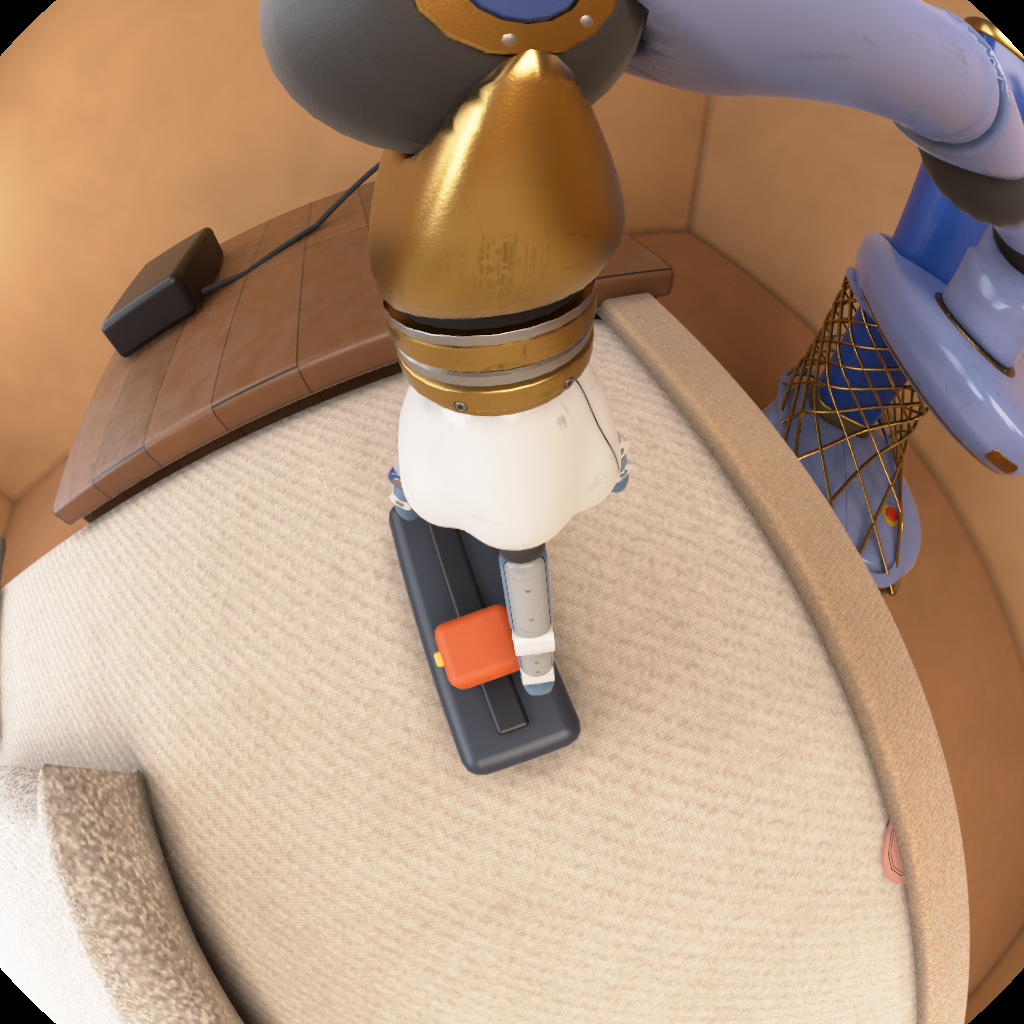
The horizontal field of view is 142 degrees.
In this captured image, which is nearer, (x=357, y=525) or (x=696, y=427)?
(x=357, y=525)

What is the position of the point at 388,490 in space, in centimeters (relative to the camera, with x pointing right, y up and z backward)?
(-13.6, 2.4, -44.1)

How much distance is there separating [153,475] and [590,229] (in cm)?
75.4

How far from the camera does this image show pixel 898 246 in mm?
358

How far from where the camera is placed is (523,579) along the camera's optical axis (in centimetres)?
15.6

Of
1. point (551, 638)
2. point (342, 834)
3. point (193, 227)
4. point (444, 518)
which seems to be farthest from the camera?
point (193, 227)

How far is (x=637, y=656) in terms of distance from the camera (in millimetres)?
342

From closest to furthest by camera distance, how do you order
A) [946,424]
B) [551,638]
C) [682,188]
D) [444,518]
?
[444,518] → [551,638] → [946,424] → [682,188]

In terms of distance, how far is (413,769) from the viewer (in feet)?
0.997

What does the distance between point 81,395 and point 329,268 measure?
1743 mm

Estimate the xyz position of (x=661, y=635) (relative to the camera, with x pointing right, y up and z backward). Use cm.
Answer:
(13.6, -11.3, -34.9)

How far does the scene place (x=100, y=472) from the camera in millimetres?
419

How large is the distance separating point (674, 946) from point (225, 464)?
0.767 m

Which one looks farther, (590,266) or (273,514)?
(273,514)

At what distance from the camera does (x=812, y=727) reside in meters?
0.286

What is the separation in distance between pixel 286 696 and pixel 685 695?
1.234 ft

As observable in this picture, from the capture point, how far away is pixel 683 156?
1274 mm

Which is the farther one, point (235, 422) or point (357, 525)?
point (235, 422)

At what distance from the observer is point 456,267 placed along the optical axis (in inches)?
2.47

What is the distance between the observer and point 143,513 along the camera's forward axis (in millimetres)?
457

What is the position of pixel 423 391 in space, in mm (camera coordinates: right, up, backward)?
(-24, 33, -109)

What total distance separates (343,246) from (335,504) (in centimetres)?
56.0

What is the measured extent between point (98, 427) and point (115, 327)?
0.747 feet
